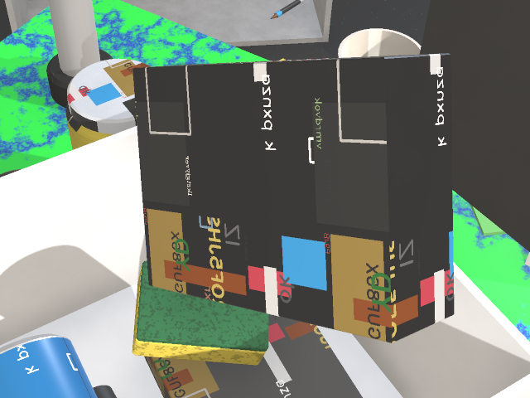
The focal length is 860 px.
Which one is farther, camera-wise: the box at (303, 187) or the point at (176, 50)?

The point at (176, 50).

how far away is the sponge at (195, 327) from the camera in this shot

61.2 centimetres.

What is the Euclidean distance between the sponge at (195, 327) and the point at (12, 324)?

16.0 centimetres.

Tell me how far into the scene the point at (210, 220) sits, measured from the camera.

54.4 centimetres.

what depth is the point at (12, 324) at

67.3 centimetres.

